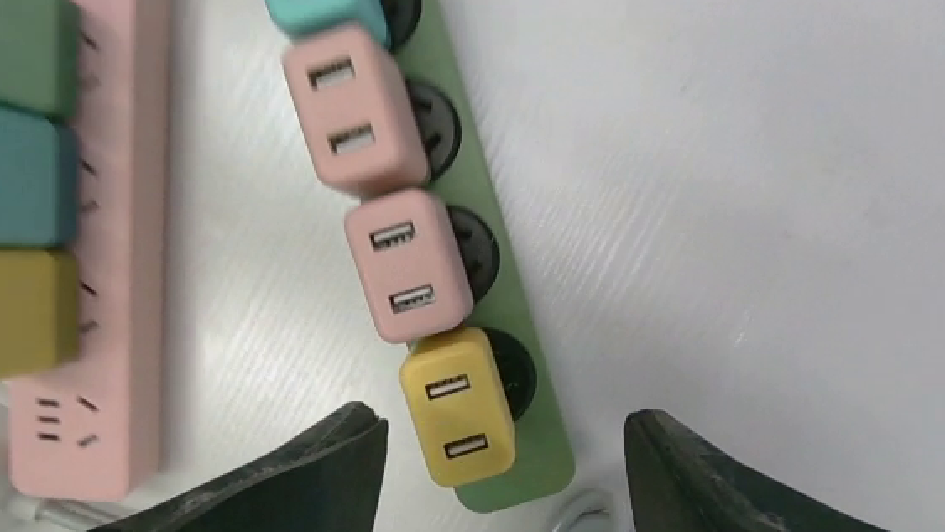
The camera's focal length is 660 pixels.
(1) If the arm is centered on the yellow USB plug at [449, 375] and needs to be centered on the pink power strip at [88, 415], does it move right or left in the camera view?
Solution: left
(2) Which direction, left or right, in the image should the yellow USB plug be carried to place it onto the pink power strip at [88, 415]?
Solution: left
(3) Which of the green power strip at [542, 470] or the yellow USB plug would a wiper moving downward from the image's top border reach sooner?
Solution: the yellow USB plug
